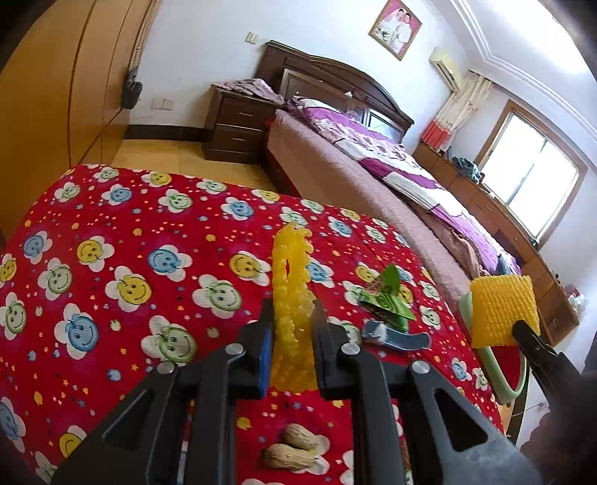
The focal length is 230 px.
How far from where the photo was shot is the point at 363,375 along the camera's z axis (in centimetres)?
6.1

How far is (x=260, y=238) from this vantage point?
24.0cm

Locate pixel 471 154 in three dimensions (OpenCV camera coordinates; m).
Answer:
(2.607, -1.367, 2.465)

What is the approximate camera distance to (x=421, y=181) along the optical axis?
1.469m

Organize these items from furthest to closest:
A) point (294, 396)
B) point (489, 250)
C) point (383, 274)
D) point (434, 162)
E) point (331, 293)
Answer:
point (434, 162) → point (489, 250) → point (383, 274) → point (331, 293) → point (294, 396)

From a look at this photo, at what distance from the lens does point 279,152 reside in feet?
4.576

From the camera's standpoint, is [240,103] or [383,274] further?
[240,103]

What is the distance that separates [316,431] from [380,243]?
283 millimetres

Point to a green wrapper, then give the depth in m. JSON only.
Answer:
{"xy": [386, 302], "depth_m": 0.234}

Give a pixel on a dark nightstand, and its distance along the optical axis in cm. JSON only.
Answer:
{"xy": [239, 127], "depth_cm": 139.4}

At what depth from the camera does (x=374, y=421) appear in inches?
1.69

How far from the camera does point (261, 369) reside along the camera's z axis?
6.8 centimetres

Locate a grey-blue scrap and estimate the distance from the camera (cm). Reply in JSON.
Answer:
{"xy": [396, 338], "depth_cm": 19.9}

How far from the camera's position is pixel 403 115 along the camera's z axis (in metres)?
2.274

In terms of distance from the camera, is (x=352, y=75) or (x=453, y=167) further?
(x=453, y=167)

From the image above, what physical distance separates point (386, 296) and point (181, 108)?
6.042 ft

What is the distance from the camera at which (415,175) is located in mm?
1507

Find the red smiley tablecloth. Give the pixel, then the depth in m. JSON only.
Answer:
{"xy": [131, 269], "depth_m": 0.151}

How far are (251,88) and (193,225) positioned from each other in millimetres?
1542

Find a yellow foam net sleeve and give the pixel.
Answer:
(291, 284)

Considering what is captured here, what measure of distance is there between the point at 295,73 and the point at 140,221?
1864 millimetres

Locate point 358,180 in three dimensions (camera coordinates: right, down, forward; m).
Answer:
(0.275, -0.290, 0.953)
